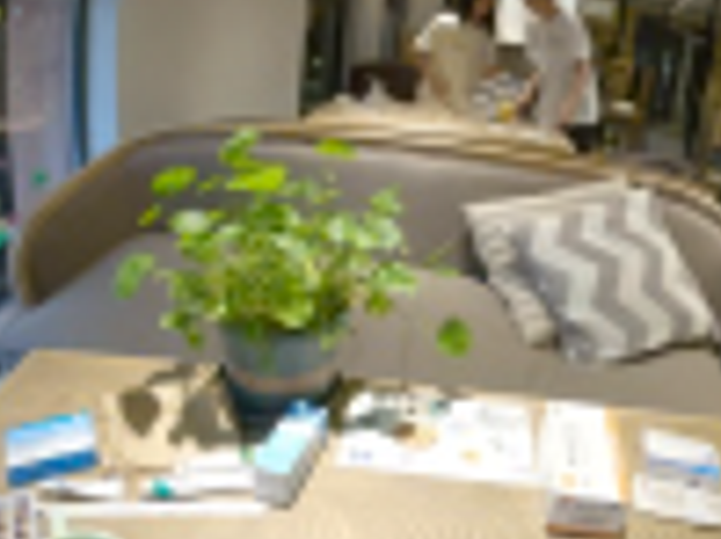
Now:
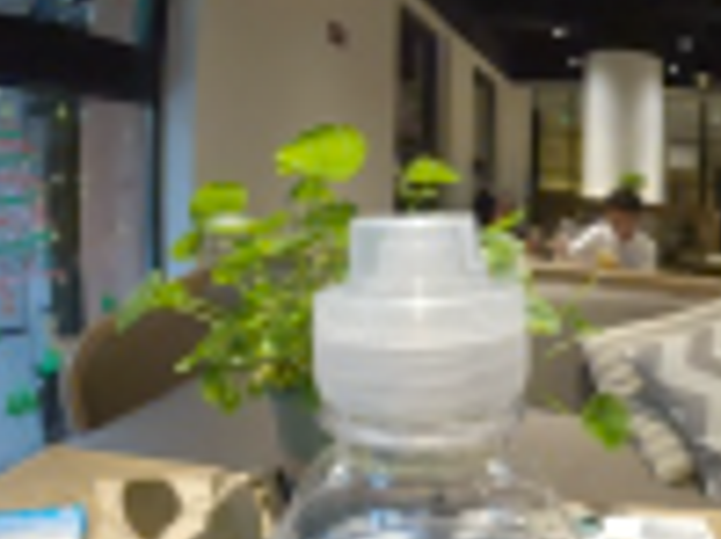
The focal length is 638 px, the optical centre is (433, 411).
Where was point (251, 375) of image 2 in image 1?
[209, 313]
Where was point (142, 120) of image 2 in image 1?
[68, 5]
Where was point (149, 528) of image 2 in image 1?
[141, 424]
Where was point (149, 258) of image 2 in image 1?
[73, 130]
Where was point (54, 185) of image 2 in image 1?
out of view
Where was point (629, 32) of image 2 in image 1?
out of view
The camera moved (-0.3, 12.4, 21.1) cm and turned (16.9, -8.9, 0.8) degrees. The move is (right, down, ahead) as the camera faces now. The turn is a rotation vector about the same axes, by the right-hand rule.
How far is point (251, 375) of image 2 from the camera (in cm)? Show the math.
Match in image 1: (209, 313)
Lens distortion: too large to triangulate
Depth ≈ 43.3 cm
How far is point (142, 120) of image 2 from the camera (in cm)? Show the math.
Match in image 1: (68, 5)
Lens distortion: too large to triangulate
Depth ≈ 158.3 cm
